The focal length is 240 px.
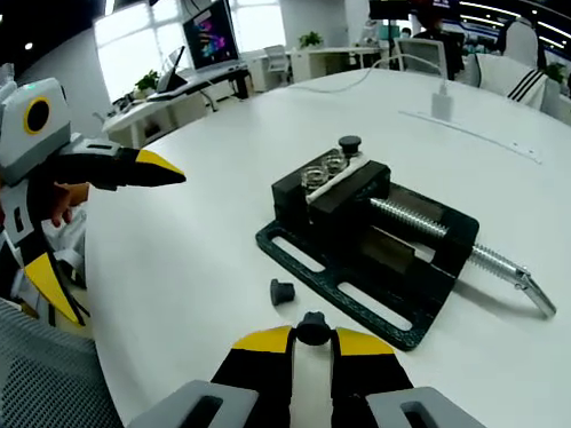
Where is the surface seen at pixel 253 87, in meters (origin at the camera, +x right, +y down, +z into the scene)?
(-0.650, -2.387, 4.140)

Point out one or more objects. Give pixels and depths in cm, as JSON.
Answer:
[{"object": "rubber stopper", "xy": [312, 327], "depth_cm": 11.2}, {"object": "loose stopper", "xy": [279, 292], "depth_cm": 15.1}]

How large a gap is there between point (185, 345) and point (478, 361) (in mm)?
188

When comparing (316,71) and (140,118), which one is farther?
(316,71)

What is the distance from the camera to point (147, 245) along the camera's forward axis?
0.227 metres

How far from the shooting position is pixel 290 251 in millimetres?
189

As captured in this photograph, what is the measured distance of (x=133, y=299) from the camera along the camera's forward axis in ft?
0.573

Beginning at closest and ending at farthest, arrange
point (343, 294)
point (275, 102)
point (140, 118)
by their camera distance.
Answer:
1. point (343, 294)
2. point (275, 102)
3. point (140, 118)

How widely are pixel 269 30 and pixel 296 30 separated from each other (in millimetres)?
623

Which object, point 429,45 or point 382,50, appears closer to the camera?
point 429,45

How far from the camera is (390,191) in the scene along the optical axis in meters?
0.186

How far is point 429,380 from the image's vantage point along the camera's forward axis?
0.093 meters

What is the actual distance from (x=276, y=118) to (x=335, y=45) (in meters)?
5.492

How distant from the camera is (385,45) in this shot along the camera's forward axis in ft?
9.695

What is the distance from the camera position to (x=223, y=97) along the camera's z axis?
345.4 cm

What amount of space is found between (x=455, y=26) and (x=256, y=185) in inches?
194.32

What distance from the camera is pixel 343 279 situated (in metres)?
0.158

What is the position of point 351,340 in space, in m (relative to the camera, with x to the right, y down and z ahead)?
(0.027, 0.055, 0.091)
